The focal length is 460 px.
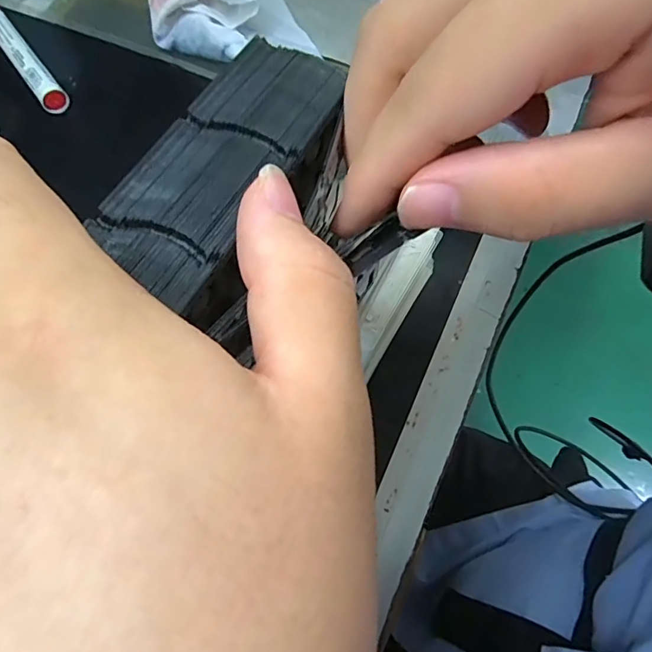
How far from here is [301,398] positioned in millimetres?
75

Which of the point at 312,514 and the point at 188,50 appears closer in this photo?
the point at 312,514

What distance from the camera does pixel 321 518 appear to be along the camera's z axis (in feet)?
0.218

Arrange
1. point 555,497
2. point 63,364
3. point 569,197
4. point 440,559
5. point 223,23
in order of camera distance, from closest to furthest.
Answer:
point 63,364 → point 569,197 → point 223,23 → point 440,559 → point 555,497

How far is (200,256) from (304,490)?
6.2cm

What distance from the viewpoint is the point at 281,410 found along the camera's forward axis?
0.237 ft

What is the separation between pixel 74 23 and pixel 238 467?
0.399 metres

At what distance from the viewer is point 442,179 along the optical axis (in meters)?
0.104

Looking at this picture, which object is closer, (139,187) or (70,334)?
(70,334)

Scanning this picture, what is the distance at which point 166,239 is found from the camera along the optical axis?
0.108 meters

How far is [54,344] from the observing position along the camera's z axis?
64 millimetres

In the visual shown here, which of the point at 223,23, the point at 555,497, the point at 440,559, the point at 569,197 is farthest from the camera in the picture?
the point at 555,497

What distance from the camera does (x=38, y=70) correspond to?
0.965 ft

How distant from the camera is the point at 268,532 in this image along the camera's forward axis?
0.199ft

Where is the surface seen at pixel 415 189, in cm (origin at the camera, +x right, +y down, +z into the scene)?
(2.0, -3.1, 10.6)

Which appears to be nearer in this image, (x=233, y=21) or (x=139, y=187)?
(x=139, y=187)

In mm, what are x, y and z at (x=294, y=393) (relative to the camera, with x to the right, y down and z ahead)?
(-5, 11, 75)

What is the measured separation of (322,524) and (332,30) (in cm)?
37.0

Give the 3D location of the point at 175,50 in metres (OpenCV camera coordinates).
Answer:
(-0.106, -0.193, 0.322)

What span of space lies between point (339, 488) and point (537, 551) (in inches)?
13.79

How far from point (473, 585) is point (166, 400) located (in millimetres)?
345

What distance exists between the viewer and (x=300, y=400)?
0.075 meters
